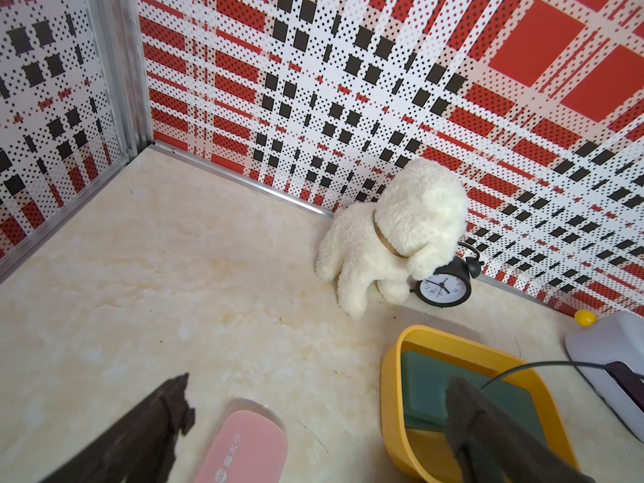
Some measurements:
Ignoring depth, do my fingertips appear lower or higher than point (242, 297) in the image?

lower

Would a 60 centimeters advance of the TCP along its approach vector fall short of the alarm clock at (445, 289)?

no

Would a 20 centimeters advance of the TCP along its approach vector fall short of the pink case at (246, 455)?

no

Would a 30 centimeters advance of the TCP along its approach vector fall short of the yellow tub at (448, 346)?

no

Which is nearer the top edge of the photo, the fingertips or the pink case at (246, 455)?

the fingertips

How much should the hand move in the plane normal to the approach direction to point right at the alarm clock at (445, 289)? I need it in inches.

right 8.9 inches, down 7.7 inches

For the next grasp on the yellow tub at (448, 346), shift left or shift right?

right

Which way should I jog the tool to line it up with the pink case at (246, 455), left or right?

left

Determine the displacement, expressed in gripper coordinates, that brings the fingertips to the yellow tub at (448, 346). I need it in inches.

right 7.5 inches, down 8.5 inches, forward 8.6 inches

